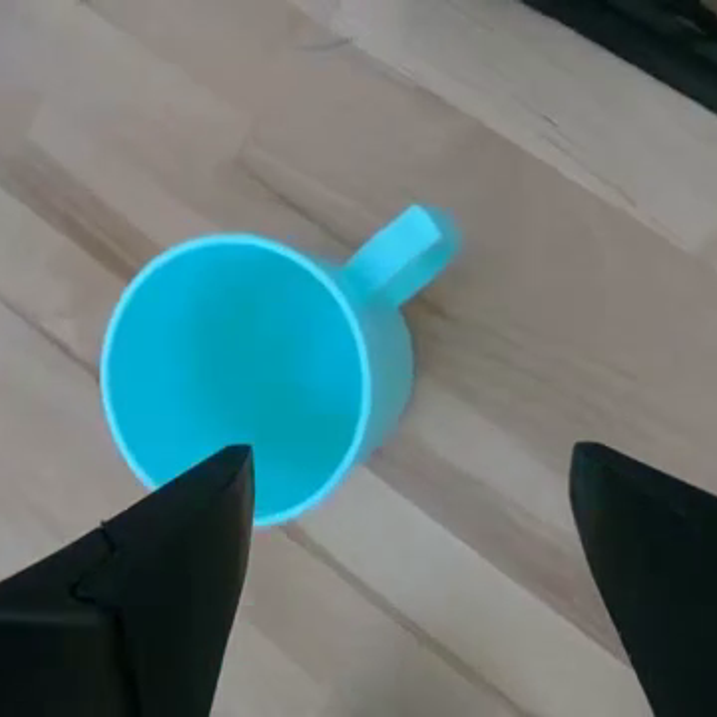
Could you tell me how far to the left or right the cyan mug at pixel (259,347) is from the fingers, in inches?
Left: 2 inches
I want to know the distance between the gripper fingertips and the handle at pixel (401,259). [inches]
Approximately 3 inches
From the fingertips, how far forward (along the gripper axis) is the cyan mug at pixel (259,347), in inches?
Approximately 6 inches
